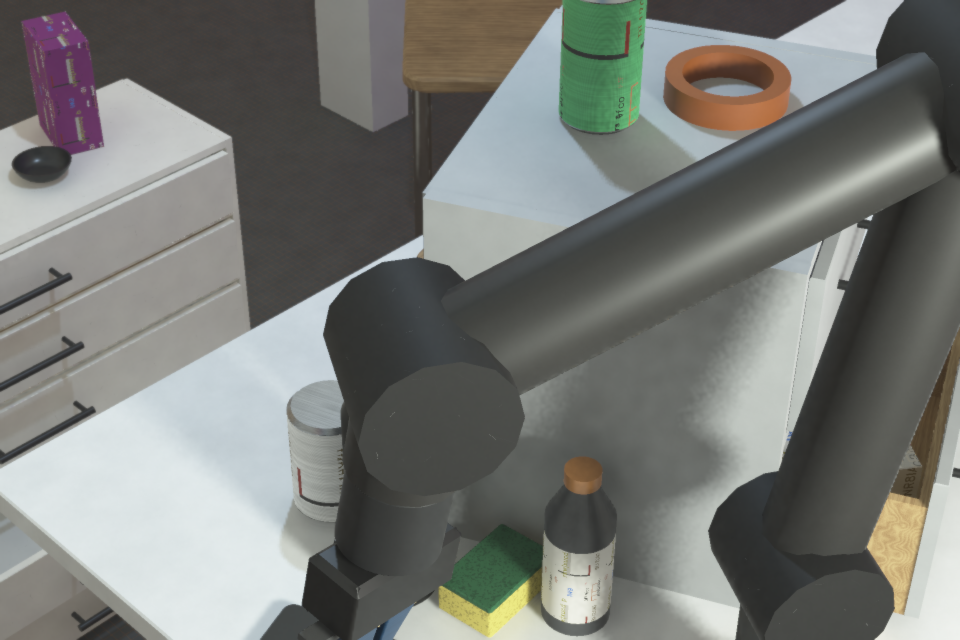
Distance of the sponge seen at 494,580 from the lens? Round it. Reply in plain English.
It's 137 cm away.
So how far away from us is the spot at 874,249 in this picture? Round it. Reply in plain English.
100 cm or so.
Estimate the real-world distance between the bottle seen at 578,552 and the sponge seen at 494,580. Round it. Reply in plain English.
About 9 cm, straight-line.
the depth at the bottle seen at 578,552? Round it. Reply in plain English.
Approximately 131 cm.
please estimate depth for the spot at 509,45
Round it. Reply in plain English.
Maybe 292 cm.
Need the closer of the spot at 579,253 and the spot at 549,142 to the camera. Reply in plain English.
It's the spot at 579,253.
